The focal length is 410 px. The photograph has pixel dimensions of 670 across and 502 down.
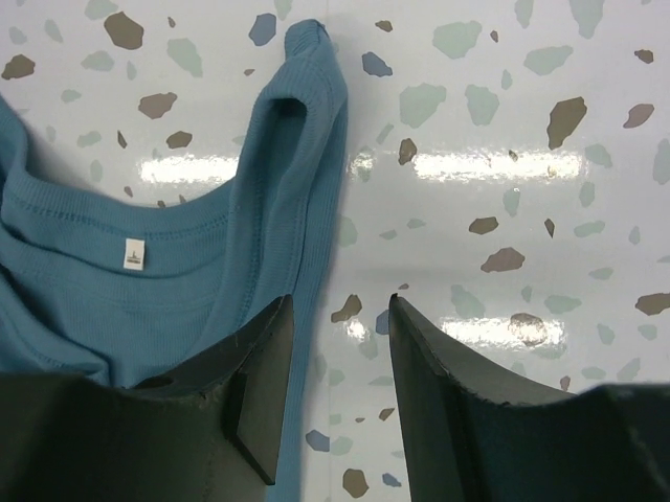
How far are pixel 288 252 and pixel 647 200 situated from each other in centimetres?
17.4

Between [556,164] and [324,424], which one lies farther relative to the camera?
[324,424]

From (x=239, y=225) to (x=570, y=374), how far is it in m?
0.18

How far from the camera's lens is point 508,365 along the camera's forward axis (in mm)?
213

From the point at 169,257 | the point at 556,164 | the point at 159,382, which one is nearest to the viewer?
the point at 159,382

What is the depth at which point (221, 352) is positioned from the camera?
0.09 metres

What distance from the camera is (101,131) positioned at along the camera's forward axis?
0.21 meters

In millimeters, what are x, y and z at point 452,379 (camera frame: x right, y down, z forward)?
(20, 23, 77)

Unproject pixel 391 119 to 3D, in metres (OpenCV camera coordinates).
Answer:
(0.023, -0.066, 0.198)

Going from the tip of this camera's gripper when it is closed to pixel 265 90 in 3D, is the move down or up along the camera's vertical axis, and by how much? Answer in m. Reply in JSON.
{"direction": "up", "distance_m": 0.078}

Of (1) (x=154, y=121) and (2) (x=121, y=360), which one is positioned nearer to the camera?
(1) (x=154, y=121)

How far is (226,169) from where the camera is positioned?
0.689ft

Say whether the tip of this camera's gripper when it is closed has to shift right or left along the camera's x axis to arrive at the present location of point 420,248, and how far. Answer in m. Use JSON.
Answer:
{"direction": "right", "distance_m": 0.040}

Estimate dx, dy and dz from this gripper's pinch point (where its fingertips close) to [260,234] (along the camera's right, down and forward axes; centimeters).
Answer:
(-4.0, -2.9, 5.6)

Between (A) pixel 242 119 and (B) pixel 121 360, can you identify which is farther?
(B) pixel 121 360

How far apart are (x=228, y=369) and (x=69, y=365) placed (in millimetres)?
202

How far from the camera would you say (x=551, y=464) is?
0.134 ft

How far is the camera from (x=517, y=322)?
20.9 cm

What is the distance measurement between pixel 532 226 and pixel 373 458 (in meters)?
0.15

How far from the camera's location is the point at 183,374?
0.254ft

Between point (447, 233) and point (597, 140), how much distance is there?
0.08 metres

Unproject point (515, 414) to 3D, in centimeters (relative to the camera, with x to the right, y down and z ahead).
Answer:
(1.8, 1.6, 4.2)

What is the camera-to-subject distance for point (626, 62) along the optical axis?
0.602ft

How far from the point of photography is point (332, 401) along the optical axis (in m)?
0.23

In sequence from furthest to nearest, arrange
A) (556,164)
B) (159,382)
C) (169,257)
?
(169,257) → (556,164) → (159,382)

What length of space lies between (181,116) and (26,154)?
0.267ft

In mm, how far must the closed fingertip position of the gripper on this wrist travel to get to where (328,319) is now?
71
